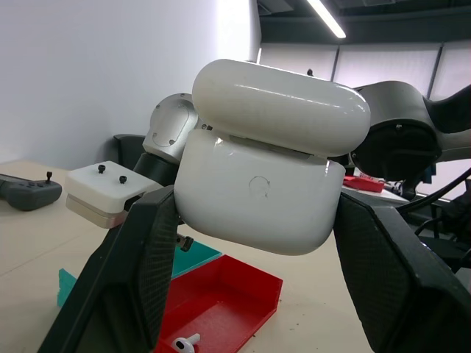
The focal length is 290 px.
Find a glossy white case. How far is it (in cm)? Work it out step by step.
Position in the image: (246, 191)
Edge pixels: (178, 174), (334, 215)
Size in pixels = √((334 − 178)² + (215 − 174)²) = 161 px
Actual size ≈ 4.9 cm
Distance from the camera = focal length × actual size / size in pixels = 290 × 4.9 / 161 = 8.8 cm
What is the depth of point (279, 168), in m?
0.087
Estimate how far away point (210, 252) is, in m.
0.374
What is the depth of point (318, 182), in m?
0.086
